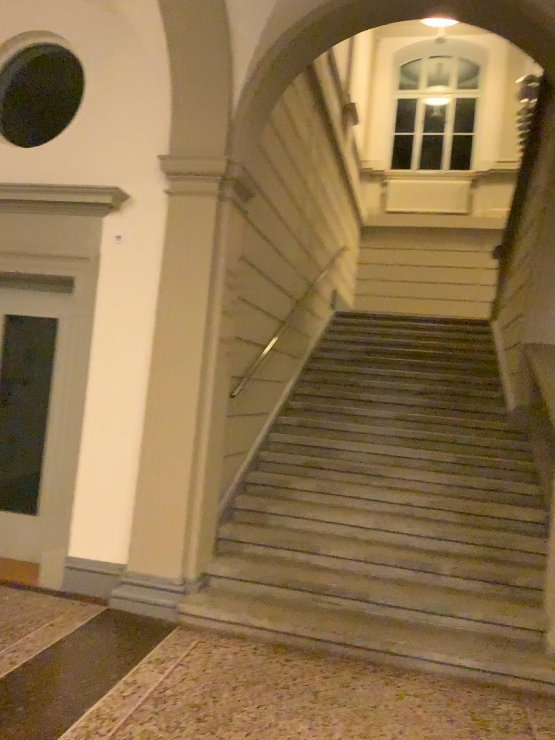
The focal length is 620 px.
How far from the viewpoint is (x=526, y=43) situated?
398cm

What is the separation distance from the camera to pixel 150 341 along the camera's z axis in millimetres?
4230

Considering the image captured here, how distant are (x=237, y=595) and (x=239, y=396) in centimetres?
145

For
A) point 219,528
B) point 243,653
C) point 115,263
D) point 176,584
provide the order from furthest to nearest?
point 219,528 → point 115,263 → point 176,584 → point 243,653

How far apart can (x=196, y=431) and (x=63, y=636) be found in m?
1.40

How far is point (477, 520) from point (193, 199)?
3069 mm

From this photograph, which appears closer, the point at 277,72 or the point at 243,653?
the point at 243,653

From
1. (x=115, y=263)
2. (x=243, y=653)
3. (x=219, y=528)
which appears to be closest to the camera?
(x=243, y=653)

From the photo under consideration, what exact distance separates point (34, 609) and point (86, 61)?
12.3 ft

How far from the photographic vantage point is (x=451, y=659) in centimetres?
341

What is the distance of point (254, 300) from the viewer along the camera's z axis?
464cm

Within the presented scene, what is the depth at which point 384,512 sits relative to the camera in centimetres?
470

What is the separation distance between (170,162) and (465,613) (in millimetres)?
3468

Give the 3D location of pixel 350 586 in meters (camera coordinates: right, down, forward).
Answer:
(0.48, 1.46, 4.00)

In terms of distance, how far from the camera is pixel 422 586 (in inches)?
158

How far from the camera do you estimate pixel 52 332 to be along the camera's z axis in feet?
15.7

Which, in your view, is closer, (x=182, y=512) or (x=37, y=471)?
(x=182, y=512)

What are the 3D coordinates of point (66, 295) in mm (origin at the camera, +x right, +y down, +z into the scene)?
(-1606, -513, 4711)

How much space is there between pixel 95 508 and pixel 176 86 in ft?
9.51

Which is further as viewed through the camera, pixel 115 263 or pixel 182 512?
pixel 115 263

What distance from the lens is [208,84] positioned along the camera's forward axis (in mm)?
4039

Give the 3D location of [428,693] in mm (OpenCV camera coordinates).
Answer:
(791, 1733, 3217)

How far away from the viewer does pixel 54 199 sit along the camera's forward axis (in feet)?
14.2
